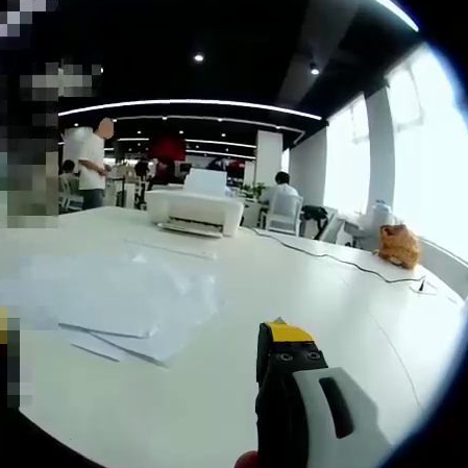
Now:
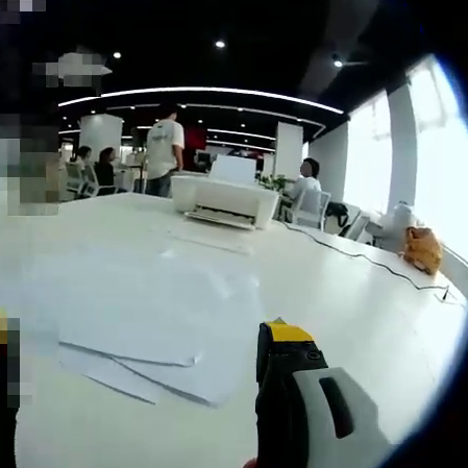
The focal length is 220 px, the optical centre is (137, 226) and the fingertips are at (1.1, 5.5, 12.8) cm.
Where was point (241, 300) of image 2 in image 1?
[197, 294]
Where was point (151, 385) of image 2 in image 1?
[116, 349]
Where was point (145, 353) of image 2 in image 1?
[112, 328]
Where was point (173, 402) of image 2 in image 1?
[131, 360]
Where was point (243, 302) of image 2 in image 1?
[199, 296]
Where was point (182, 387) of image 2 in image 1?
[139, 350]
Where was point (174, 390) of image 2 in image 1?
[133, 352]
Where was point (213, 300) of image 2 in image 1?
[173, 294]
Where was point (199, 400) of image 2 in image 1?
[152, 360]
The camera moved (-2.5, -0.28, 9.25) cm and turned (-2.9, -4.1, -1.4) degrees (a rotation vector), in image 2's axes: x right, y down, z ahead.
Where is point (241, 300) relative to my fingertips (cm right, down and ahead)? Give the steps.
In image 1: (197, 294)
Lens distortion: too large to triangulate
Depth by eye ≈ 30.1 cm
Right of the camera ≈ 16.2 cm
Down from the camera ≈ 11.6 cm
From the fingertips = (right, down, depth) - fingertips = (16.2, 11.6, 30.1) - (1.1, 5.5, 12.8) = (15.1, 6.1, 17.3) cm
Between the fingers? no
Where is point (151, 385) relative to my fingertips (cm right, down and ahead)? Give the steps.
In image 1: (116, 349)
Lens distortion: too large to triangulate
Depth by eye ≈ 16.2 cm
Right of the camera ≈ 1.3 cm
Down from the camera ≈ 14.6 cm
From the fingertips = (right, down, depth) - fingertips = (1.3, 14.6, 16.2) - (1.1, 5.5, 12.8) = (0.2, 9.1, 3.4) cm
Between the fingers? no
